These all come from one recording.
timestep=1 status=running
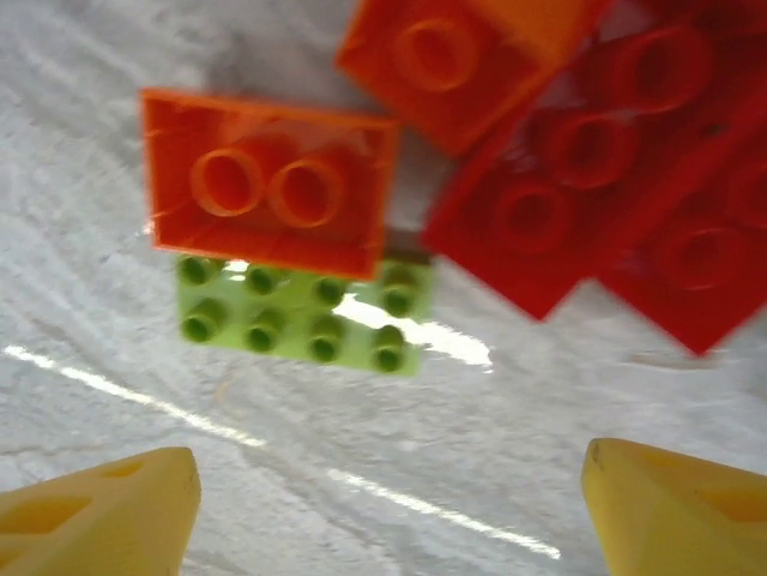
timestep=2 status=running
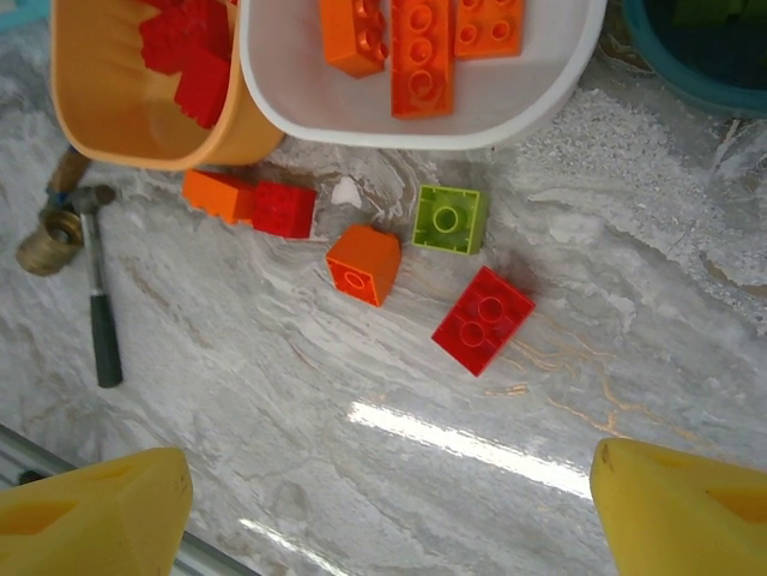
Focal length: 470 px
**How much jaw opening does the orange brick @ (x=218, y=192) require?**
Best guess: 2.6 centimeters.

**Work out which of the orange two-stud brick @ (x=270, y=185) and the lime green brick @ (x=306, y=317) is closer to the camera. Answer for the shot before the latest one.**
That would be the orange two-stud brick.

